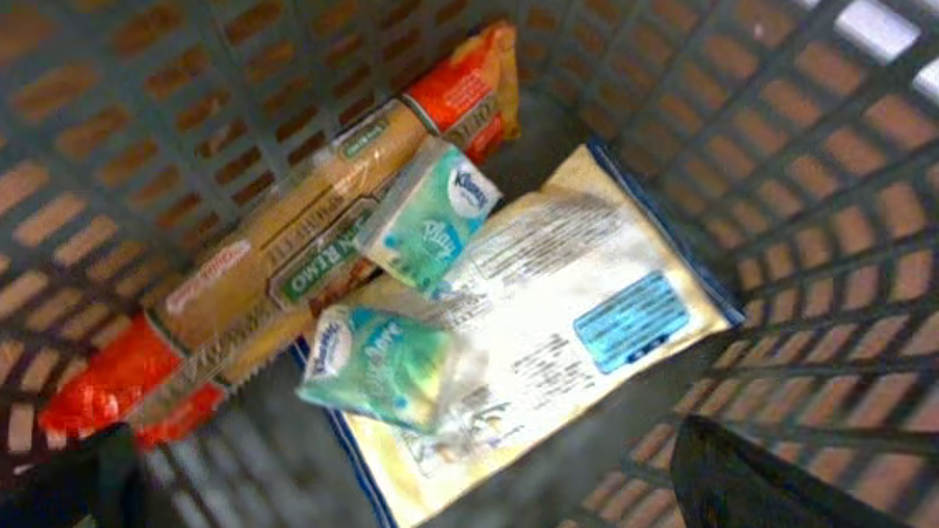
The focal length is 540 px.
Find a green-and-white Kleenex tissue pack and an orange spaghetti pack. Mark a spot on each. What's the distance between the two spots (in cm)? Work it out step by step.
Green-and-white Kleenex tissue pack: pixel (426, 222), depth ≈ 28.7 cm
Orange spaghetti pack: pixel (282, 268), depth ≈ 28.8 cm
Gap in the image plane ≈ 8.1 cm
Depth gap = 28.8 − 28.7 = 0.1 cm
Distance = √(gap in the image plane² + depth gap²) = √(8.1² + 0.1²) = 8.1 cm
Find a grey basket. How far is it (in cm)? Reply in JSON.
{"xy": [113, 91], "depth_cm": 18.9}
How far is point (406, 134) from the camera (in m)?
0.304
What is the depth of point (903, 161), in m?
0.219
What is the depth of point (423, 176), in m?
0.282
